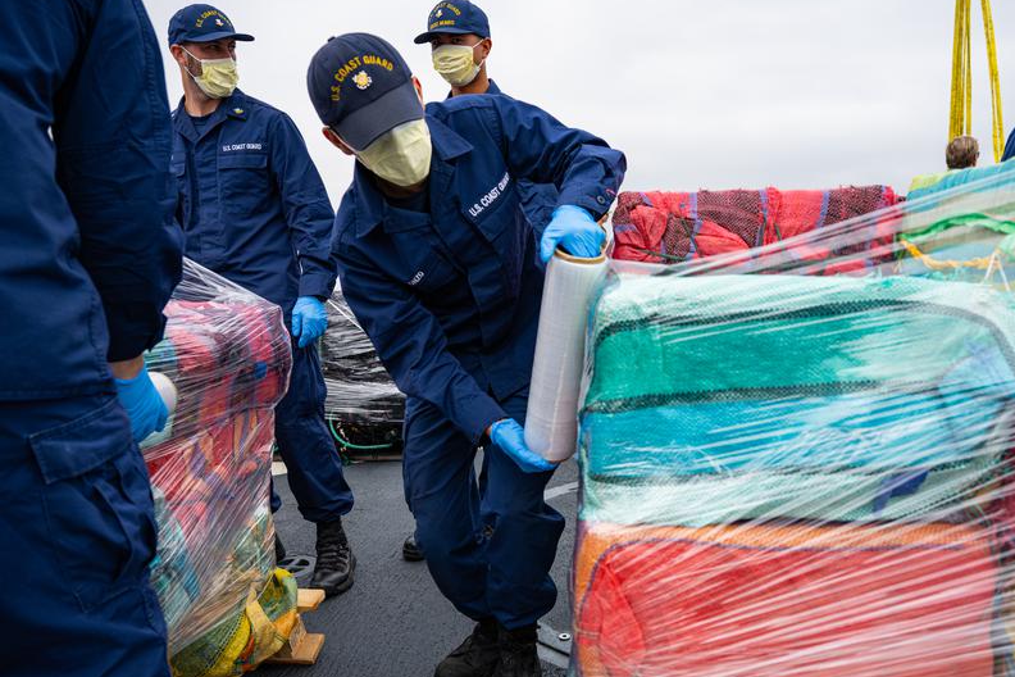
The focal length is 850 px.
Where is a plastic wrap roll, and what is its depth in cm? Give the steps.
Location: (561, 354)
Edge pixels: (546, 457), (574, 257)
Span in pixels = sqrt((574 - 546)^2 + (457 - 257)^2) = 202 px
Actual span ≈ 38.7 cm
Depth = focal length * actual span / span in pixels = 850 * 38.7 / 202 = 162.8 cm
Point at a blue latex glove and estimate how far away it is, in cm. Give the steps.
Location: (142, 405)
Edge pixels: (132, 378), (151, 434)
Span in pixels = sqrt((151 - 132)^2 + (434 - 378)^2) = 59 px
Actual span ≈ 11.1 cm
Depth = focal length * actual span / span in pixels = 850 * 11.1 / 59 = 159.9 cm
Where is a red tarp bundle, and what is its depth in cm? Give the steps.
Location: (738, 221)
Edge pixels: (615, 231), (895, 203)
Span in pixels = sqrt((895 - 615)^2 + (231 - 203)^2) = 281 px
Actual span ≈ 91.7 cm
Depth = focal length * actual span / span in pixels = 850 * 91.7 / 281 = 277.4 cm
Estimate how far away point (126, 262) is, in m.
1.442
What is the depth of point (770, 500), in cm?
139.9
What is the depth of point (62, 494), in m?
1.215
